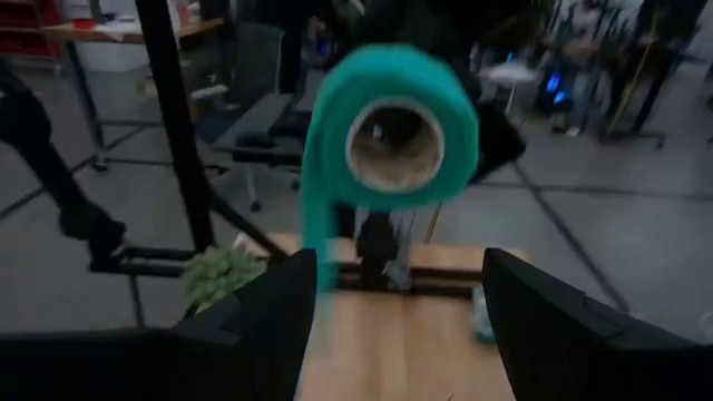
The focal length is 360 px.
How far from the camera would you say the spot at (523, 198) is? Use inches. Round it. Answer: Approximately 107 in
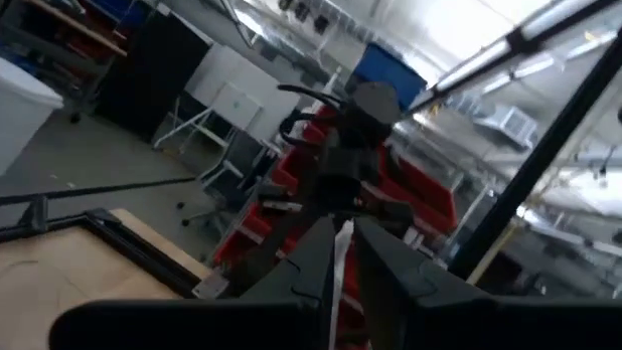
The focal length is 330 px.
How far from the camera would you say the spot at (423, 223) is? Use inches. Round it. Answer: Approximately 87 in
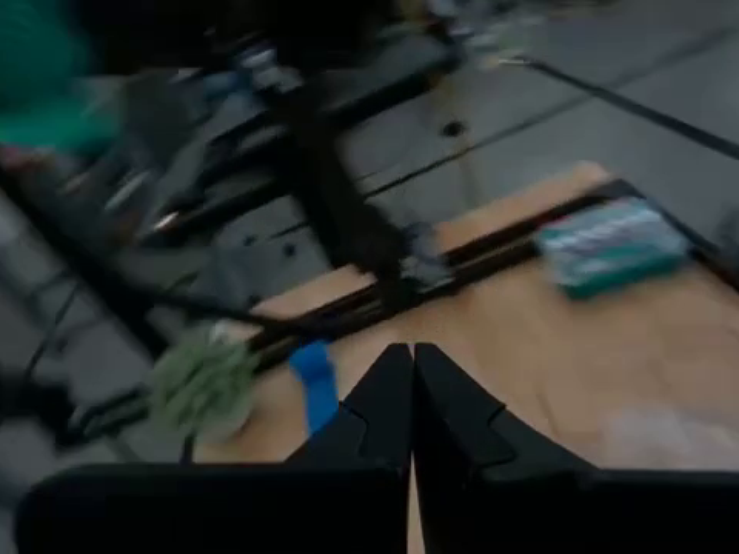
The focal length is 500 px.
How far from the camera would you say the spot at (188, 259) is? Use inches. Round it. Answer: Approximately 112 in
